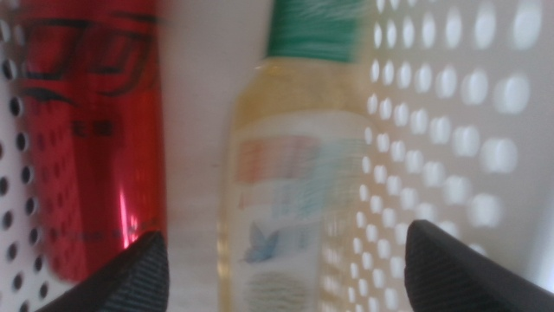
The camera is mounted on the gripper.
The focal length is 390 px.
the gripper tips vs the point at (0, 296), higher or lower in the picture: higher
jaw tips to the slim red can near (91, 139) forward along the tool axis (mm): 71
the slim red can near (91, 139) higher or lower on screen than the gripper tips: higher
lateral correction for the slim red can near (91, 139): left
